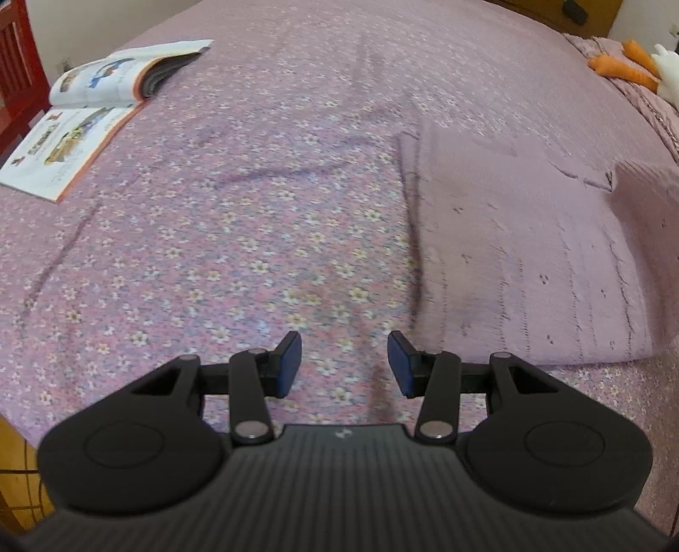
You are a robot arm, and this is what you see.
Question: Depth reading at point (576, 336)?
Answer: 21cm

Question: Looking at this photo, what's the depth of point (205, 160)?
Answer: 26cm

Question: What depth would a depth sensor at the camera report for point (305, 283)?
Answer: 21cm

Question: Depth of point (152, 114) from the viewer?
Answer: 29cm

